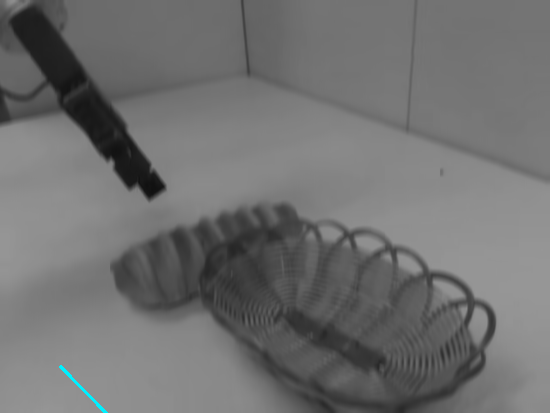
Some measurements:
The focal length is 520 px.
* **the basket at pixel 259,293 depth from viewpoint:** 35 cm.
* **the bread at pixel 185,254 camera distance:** 36 cm.
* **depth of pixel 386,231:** 44 cm.
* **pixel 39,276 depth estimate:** 41 cm.
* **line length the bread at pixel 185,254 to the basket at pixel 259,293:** 6 cm.
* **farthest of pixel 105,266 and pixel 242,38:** Pixel 242,38.
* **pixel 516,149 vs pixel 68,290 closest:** Pixel 68,290.
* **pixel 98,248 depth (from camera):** 45 cm.
